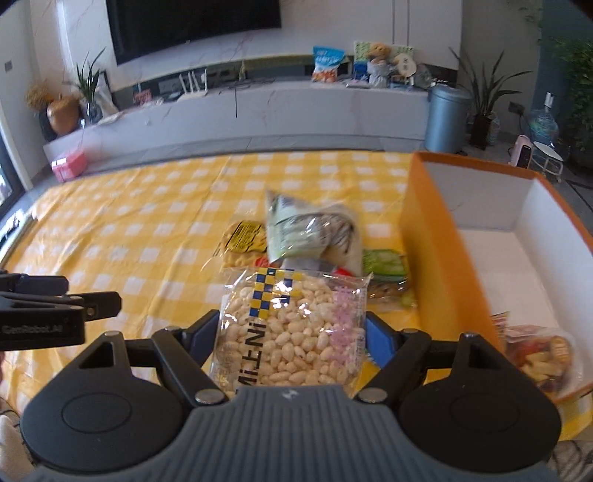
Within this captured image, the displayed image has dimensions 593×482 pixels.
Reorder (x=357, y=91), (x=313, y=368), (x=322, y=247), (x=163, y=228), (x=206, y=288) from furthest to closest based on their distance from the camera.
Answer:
(x=357, y=91) > (x=163, y=228) > (x=206, y=288) > (x=322, y=247) > (x=313, y=368)

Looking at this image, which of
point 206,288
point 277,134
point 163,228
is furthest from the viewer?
point 277,134

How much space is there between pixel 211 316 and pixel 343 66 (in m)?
1.811

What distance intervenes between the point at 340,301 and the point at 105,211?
20.01 inches

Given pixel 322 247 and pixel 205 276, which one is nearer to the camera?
pixel 322 247

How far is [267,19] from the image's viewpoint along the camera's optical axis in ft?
3.904

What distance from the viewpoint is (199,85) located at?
1.542 m

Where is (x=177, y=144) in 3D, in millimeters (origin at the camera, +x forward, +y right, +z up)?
(1656, -754, 704)

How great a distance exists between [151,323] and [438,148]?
62.57 inches

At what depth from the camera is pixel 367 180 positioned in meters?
0.446

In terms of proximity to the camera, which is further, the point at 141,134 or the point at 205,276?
the point at 141,134

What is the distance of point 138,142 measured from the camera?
1.639 m

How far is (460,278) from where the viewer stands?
0.175m

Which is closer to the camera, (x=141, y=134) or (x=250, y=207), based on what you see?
(x=250, y=207)

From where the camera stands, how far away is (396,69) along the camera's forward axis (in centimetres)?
133.2

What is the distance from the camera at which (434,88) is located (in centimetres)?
118.0

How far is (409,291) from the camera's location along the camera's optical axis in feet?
0.885

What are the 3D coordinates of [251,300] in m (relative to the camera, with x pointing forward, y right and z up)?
(0.123, -0.018, -0.022)

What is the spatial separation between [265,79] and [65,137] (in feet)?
5.561

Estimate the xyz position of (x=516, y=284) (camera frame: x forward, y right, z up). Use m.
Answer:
(0.269, 0.288, -0.043)

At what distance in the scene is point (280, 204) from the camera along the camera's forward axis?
0.935 ft

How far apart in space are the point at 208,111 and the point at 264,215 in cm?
142.8

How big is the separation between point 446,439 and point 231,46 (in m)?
1.939
